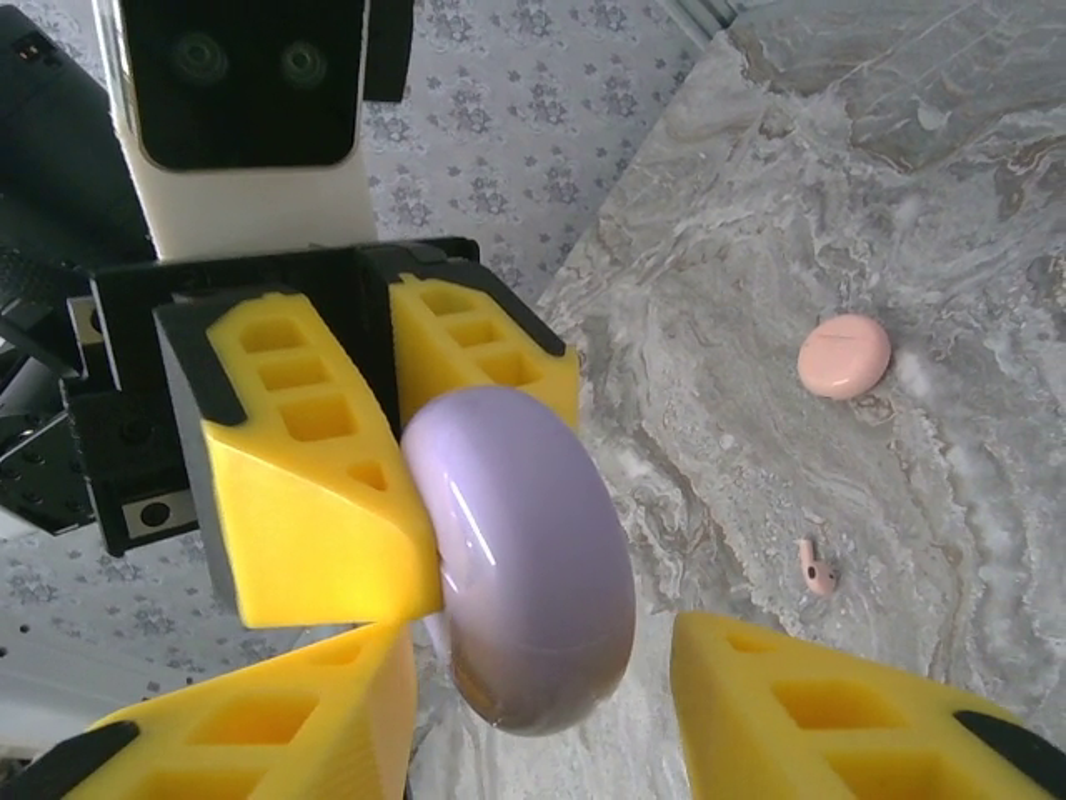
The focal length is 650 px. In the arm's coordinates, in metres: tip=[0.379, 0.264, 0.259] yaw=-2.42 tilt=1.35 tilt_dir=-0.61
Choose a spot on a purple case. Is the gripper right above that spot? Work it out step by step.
Purple case: pixel (527, 567)
Going straight down, the gripper lands at: (542, 647)
Error right in the image: about 0.013 m, after correcting for the viewing angle (in raw pixels, the point is left of the landing spot)
Error up in the image: about 0.000 m
Image right, in the arm's axes = (cos(yaw), sin(yaw)) = (cos(-2.42), sin(-2.42)) = (-0.751, -0.661)
Image up, in the arm's axes = (-sin(yaw), cos(yaw)) = (0.661, -0.751)
Move = error right * image right + error up * image up = 0.013 * (-0.751, -0.661) + 0.000 * (0.661, -0.751) = (-0.010, -0.009) m
Target = tip + move = (0.379, 0.264) + (-0.010, -0.009) = (0.369, 0.255) m
Distance to move = sqrt((-0.010)^2 + (-0.009)^2) = 0.013 m
Lined up (within 0.02 m)? 0.013 < 0.02, so yes
